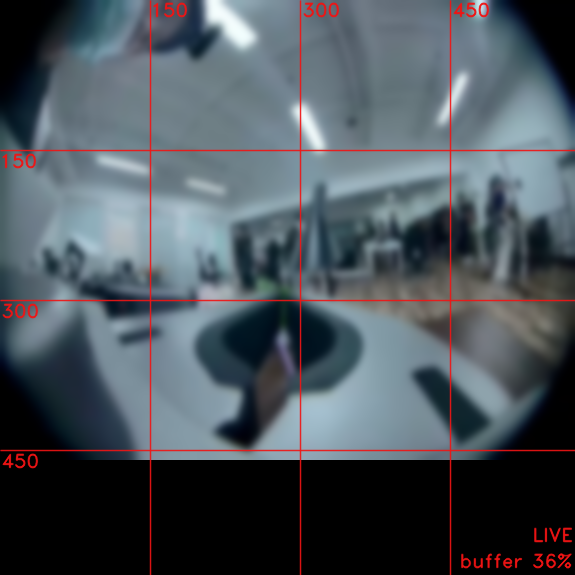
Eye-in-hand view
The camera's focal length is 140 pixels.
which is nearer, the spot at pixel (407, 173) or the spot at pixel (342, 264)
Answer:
the spot at pixel (407, 173)
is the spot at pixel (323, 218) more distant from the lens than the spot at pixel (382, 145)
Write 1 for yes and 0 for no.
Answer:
0
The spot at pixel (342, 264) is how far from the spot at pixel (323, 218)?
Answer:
4.09 m
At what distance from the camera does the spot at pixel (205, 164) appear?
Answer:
3.45 m
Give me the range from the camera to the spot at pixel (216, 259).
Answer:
4.56 m
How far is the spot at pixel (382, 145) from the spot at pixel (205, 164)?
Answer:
4.98 m
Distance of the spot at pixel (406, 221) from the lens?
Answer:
3.96 m
